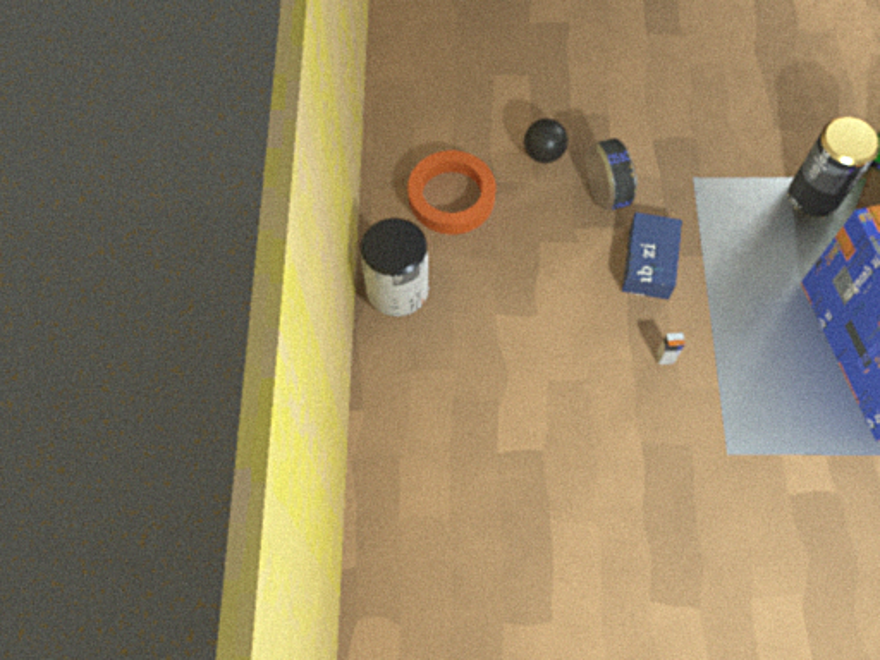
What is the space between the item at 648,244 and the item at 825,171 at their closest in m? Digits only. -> 0.155
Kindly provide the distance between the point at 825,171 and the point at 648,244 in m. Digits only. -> 0.219
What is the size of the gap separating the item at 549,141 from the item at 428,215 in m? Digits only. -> 0.054
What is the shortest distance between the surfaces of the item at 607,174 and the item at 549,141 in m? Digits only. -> 0.029
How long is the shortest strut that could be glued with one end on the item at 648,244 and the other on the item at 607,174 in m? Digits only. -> 0.013
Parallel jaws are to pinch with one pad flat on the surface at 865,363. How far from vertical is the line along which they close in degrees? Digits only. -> 90
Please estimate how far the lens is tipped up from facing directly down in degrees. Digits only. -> 25
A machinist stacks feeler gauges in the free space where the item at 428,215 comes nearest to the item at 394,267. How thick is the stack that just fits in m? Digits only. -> 0.056
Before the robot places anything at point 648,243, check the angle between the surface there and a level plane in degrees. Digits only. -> 0
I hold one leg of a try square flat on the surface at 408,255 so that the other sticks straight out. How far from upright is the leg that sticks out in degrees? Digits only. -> 2
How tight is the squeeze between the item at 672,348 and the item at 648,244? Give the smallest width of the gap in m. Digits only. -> 0.068
